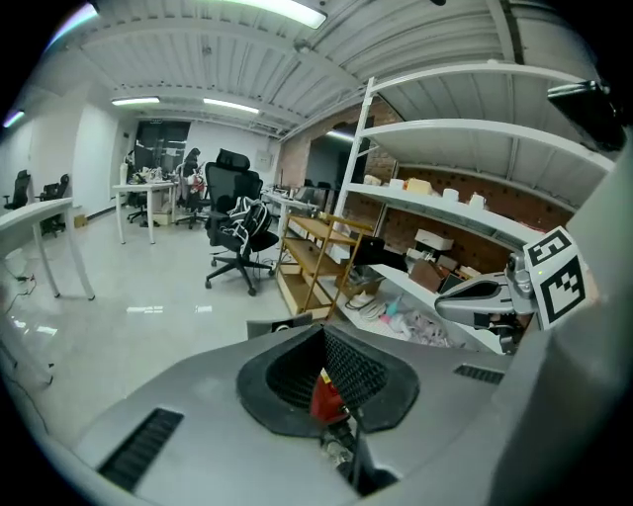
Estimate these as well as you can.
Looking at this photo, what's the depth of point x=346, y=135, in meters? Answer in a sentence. Point x=346, y=135 sits 1.299 m from the camera.
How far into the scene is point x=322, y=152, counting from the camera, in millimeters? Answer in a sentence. The range from the camera to point x=322, y=152 is 1675 mm.
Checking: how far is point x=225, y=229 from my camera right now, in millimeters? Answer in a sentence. Along the camera's viewing axis, point x=225, y=229 is 1067 mm out.
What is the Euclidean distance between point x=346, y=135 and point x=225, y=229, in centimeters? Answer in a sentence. In the real scene, point x=346, y=135 and point x=225, y=229 are separated by 146.9 cm, point to point.
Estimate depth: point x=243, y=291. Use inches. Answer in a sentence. Along the camera's viewing axis, point x=243, y=291 is 46.5 in out.
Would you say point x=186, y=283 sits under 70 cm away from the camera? No
